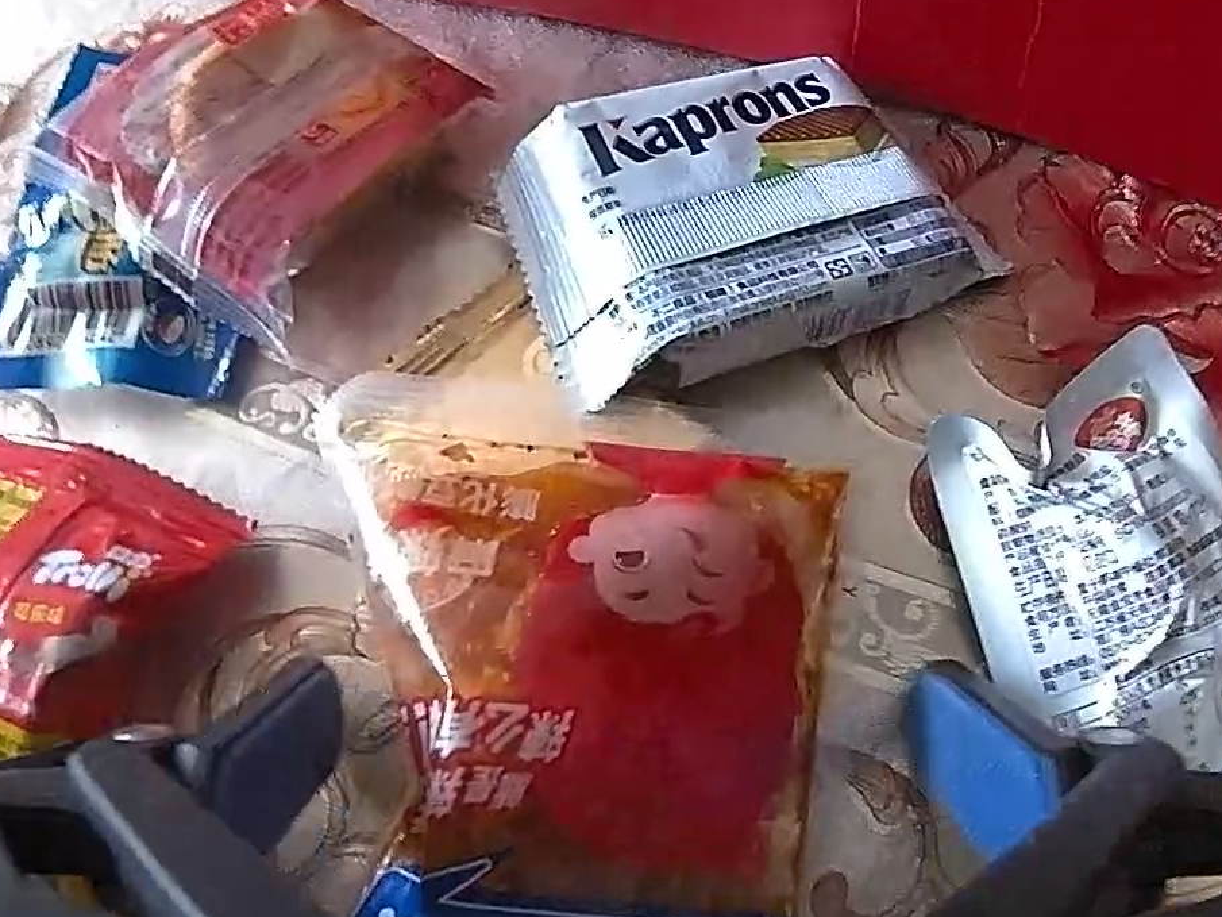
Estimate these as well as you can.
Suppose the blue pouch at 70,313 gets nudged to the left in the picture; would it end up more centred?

no

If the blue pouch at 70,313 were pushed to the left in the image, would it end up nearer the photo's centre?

no

